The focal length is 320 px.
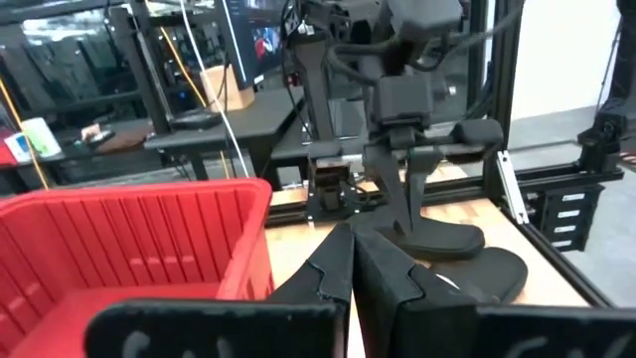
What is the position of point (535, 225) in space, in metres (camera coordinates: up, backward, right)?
(-0.100, -0.743, 0.499)

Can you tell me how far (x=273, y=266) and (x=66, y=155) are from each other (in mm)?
1880

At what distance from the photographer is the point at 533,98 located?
302.2cm

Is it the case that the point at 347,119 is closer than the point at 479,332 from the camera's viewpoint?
No

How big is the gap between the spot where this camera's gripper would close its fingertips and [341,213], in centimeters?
62.2

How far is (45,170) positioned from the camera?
6.616 ft

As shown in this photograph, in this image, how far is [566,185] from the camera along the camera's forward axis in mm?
699

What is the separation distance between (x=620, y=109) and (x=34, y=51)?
14.120ft

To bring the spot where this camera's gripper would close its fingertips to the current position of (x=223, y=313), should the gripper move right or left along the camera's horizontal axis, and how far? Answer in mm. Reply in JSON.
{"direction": "left", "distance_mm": 21}

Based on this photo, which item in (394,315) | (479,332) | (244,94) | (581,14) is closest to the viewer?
(479,332)

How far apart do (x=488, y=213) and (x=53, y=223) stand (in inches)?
32.23

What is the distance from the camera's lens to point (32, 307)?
53.2 cm

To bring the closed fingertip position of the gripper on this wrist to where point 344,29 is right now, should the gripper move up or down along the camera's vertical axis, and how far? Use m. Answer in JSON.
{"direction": "up", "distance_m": 0.191}

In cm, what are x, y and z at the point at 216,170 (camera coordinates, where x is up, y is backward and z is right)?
(9.3, -255.9, -83.4)

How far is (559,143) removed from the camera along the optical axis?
2.539m

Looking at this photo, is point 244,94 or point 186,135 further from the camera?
point 244,94

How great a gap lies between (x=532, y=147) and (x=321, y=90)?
259.2 centimetres

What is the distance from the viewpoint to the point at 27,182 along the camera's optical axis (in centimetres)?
230.3

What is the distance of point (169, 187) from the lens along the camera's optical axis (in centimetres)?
52.1

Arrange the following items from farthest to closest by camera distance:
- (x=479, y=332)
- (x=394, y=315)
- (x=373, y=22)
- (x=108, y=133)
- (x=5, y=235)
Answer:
(x=108, y=133) → (x=5, y=235) → (x=373, y=22) → (x=394, y=315) → (x=479, y=332)

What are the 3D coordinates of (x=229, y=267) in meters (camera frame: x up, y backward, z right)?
(-0.091, -0.344, -0.099)

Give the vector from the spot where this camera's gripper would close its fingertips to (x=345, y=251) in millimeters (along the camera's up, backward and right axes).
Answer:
(2, 29, -4)

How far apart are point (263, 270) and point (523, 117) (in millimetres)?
3426

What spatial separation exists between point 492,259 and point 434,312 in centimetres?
54.8

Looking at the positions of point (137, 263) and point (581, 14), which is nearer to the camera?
point (137, 263)

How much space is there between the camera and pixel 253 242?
378 millimetres

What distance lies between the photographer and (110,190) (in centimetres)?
52.8
